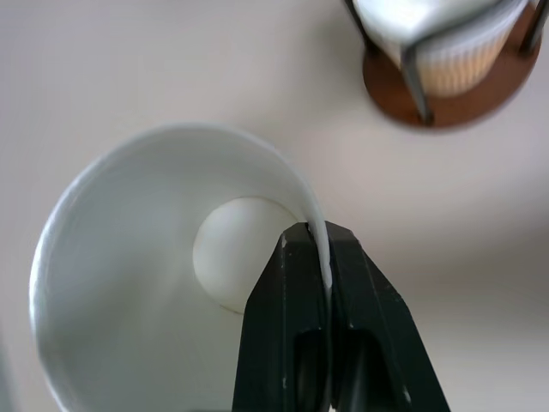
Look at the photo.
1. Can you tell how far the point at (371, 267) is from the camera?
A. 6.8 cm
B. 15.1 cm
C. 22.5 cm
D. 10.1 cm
A
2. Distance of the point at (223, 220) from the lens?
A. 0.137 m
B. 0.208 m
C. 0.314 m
A
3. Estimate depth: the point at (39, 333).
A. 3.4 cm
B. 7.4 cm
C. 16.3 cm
B
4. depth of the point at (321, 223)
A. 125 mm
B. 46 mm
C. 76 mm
C
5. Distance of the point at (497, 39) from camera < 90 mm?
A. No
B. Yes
A
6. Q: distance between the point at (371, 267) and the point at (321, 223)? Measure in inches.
0.6 in
